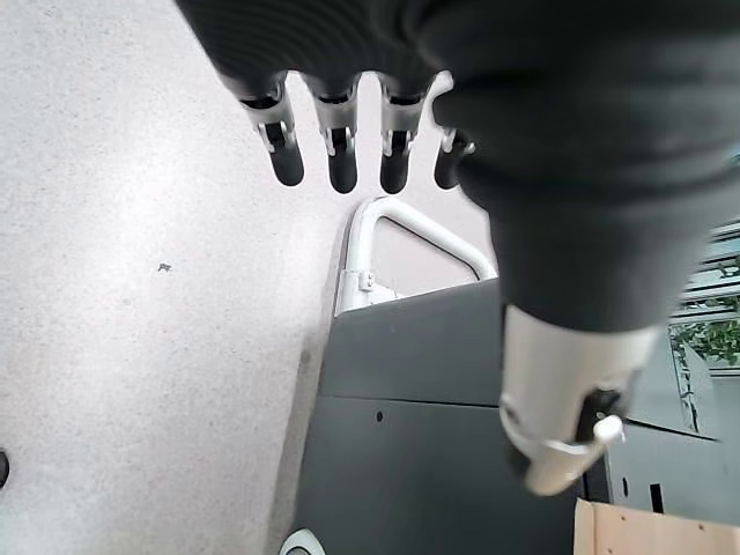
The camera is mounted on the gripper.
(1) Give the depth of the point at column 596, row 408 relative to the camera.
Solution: ~7.1 cm
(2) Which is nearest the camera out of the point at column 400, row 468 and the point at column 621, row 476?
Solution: the point at column 621, row 476
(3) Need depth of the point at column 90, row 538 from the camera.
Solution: ~39.2 cm
